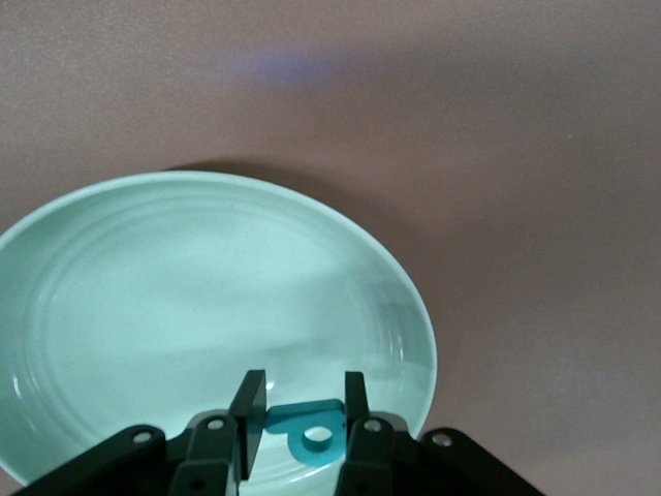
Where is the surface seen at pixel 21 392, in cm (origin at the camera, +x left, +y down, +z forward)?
(13.9, 6.4, 17.7)

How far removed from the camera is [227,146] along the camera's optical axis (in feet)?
0.509

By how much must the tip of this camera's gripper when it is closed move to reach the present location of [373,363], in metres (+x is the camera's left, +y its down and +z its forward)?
(-0.030, -0.005, 0.030)

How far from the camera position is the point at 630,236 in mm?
187

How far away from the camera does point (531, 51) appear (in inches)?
5.92

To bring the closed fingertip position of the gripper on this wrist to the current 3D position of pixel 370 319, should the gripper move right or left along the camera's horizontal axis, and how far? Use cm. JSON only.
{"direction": "right", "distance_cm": 2.8}

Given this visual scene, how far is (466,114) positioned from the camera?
0.518ft

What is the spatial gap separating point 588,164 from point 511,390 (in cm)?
12.5

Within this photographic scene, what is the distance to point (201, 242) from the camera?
16.4 cm

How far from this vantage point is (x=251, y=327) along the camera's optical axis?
0.605 feet

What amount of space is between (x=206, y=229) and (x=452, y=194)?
104 millimetres

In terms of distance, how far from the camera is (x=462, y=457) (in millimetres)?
101

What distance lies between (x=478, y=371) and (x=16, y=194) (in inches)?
8.96

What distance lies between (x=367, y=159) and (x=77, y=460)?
0.134m

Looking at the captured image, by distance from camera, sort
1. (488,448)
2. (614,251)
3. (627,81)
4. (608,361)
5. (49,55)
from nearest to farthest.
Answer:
(49,55)
(627,81)
(614,251)
(608,361)
(488,448)

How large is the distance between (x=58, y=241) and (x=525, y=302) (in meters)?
0.207

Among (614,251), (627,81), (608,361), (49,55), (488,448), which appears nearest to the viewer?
(49,55)

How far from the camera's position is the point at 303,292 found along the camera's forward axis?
179 millimetres

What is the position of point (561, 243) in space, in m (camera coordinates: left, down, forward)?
(-0.106, -0.003, 0.185)

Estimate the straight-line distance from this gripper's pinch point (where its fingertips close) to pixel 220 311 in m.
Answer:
0.053

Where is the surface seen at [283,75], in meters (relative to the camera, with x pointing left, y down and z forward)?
(0.018, -0.064, 0.147)

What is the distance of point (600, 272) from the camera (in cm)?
19.4

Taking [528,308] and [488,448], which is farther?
[488,448]

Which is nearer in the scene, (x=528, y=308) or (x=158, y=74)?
(x=158, y=74)

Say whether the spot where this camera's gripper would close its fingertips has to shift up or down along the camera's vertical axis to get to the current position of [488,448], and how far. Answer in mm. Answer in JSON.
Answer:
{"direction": "down", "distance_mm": 60}

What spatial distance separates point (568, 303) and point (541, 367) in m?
0.040
